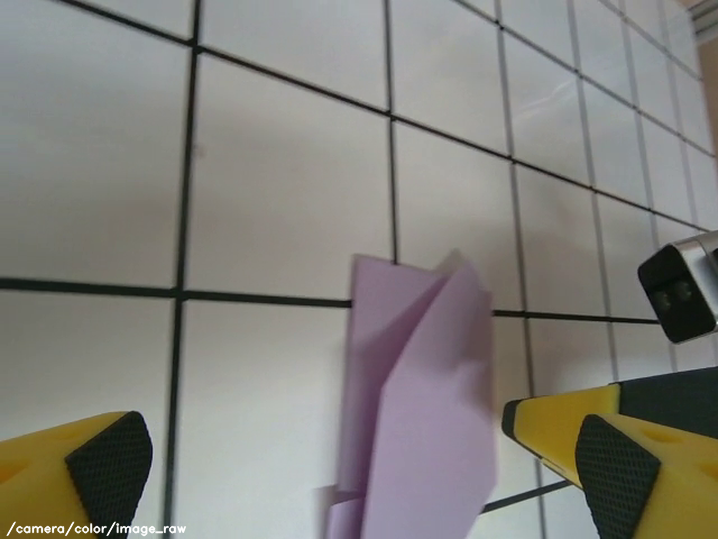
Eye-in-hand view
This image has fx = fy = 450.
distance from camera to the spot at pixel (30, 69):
14.3 cm
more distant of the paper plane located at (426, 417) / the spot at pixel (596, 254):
the spot at pixel (596, 254)
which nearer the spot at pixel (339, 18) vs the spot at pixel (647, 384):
the spot at pixel (647, 384)
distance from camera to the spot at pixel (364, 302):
20.2 cm
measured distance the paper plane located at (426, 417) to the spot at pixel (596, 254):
20.4 cm
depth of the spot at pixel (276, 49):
19.8 cm
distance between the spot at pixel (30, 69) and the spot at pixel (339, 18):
14.0 cm
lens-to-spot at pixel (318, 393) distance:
18.2 cm
